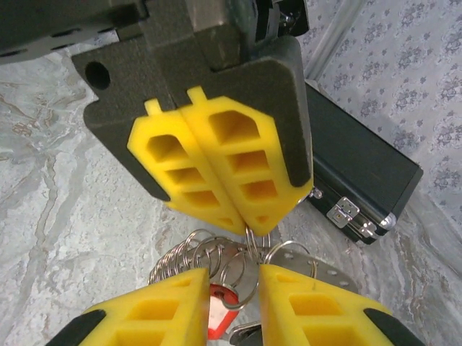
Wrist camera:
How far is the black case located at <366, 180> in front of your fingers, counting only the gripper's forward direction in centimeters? about 26.2 cm
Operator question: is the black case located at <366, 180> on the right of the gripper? yes
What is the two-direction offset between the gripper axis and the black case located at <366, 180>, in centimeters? 17.8 cm right / 9.5 cm down
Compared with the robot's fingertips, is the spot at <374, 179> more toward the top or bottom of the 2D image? top
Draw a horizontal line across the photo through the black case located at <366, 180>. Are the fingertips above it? no
